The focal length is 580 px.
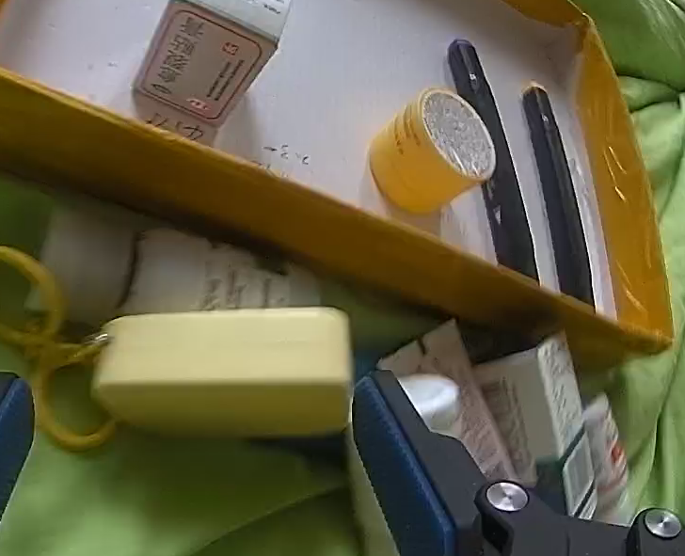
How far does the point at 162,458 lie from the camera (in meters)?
0.14

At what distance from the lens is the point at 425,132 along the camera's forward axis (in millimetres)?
198

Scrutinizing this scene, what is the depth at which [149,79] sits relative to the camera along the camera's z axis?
0.17 m

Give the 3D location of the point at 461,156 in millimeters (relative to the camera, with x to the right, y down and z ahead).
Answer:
(44, -42, 205)

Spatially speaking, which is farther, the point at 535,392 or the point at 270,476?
the point at 535,392

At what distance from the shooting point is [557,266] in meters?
0.28

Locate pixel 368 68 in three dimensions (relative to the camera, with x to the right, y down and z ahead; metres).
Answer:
(0.014, -0.091, 0.246)

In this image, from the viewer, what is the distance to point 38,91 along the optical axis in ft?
0.37

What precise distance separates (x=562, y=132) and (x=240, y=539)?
0.29 metres

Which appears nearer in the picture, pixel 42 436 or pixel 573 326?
pixel 42 436

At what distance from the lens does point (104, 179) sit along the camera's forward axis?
0.467 feet

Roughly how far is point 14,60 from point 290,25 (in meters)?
0.12

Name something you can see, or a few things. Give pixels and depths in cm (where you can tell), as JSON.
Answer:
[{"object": "cream case", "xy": [226, 371], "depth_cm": 12.3}, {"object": "small carton", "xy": [212, 55], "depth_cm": 15.8}, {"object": "yellow ring clip", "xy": [23, 314]}, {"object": "yellow tape roll", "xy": [438, 150], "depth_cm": 19.7}, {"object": "yellow tray", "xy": [240, 197], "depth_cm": 14.9}]

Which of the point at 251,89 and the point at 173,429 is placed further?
the point at 251,89

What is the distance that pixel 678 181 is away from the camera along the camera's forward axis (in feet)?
1.23

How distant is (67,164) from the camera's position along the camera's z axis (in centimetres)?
13.7

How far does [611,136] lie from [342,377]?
0.880ft

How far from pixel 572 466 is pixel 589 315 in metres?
0.06
